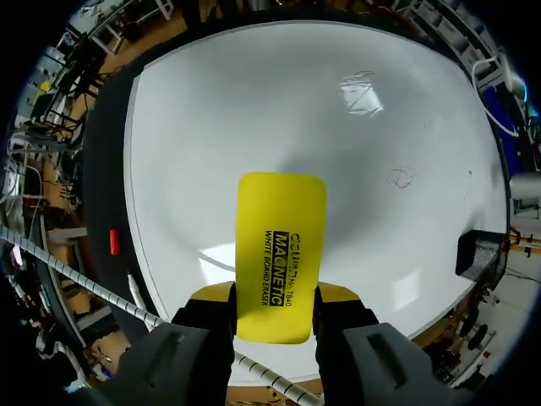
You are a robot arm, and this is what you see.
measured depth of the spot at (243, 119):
7.1 in
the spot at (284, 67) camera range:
7.1 in
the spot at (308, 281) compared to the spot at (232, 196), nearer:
the spot at (308, 281)
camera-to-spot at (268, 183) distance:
3.6 in
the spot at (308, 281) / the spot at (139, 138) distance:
10.6 in
